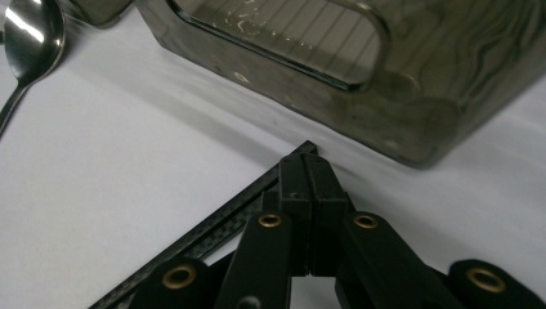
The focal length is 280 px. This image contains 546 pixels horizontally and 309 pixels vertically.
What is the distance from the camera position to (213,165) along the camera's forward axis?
12.2cm

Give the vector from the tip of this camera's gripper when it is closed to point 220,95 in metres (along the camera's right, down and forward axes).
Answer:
(-0.034, -0.035, 0.024)

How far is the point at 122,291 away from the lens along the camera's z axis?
103mm

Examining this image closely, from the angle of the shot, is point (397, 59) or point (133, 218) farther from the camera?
point (133, 218)

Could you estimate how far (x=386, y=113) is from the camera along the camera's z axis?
0.300ft

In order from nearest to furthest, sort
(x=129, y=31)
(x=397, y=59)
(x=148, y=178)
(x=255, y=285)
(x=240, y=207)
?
(x=255, y=285) → (x=397, y=59) → (x=240, y=207) → (x=148, y=178) → (x=129, y=31)

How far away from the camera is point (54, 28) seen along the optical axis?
0.153m

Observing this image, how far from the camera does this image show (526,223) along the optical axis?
0.097m

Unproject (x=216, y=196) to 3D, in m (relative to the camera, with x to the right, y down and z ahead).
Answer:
(-0.023, 0.017, 0.116)

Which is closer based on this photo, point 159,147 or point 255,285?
point 255,285

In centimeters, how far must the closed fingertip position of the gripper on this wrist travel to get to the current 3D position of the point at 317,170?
2.9

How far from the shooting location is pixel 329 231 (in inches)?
2.80

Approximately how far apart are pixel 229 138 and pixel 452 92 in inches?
3.38

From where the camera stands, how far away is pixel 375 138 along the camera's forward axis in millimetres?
107

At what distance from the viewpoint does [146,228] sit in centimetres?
11.3

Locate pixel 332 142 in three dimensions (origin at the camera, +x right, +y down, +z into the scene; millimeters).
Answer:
(26, -5, 120)

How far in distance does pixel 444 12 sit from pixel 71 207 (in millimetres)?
149

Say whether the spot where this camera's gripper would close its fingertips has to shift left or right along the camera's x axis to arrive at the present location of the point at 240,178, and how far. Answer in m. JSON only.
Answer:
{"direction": "left", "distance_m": 0.023}

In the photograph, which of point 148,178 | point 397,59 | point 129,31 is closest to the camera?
point 397,59

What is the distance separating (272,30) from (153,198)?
0.340 feet

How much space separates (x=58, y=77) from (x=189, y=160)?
0.323 feet

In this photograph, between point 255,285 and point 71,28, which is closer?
point 255,285

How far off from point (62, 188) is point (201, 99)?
74mm

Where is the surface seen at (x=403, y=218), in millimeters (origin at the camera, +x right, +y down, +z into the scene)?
(49, 24, 104)

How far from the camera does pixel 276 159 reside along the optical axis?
0.393 ft

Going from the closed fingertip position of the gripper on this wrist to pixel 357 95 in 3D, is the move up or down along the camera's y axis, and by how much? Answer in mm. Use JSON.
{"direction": "up", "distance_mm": 26}

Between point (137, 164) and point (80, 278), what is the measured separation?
0.050 m
